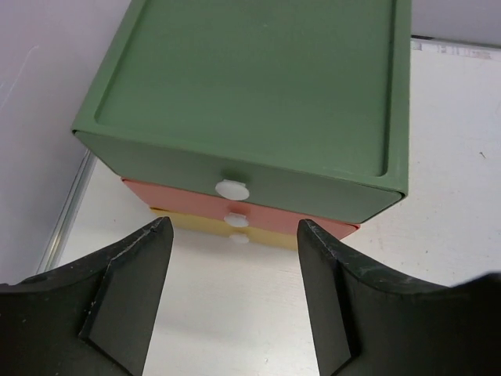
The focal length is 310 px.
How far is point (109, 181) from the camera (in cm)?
39.6
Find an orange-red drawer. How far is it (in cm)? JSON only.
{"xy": [164, 197], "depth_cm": 25.6}
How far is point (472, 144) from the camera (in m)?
0.413
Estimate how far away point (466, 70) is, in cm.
45.7
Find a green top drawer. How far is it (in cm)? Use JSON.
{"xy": [279, 97], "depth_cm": 17.4}
